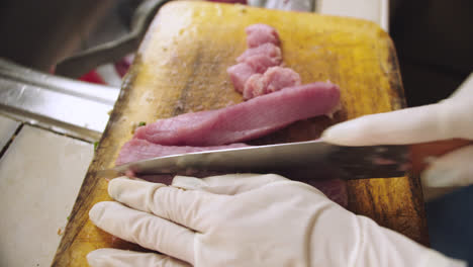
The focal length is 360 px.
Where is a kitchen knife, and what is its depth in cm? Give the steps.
Pixel: (282, 161)
Endpoints: (106, 170), (409, 161)
Apparent size = sqrt((409 - 106)^2 + (170 - 161)^2) = 303 px
Actual size: about 20.0 cm
Distance from the camera = focal length * actual size / apparent size = 360 * 20.0 / 303 = 23.8 cm
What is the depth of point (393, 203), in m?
0.253
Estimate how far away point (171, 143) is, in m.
0.270
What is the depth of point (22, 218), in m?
0.258
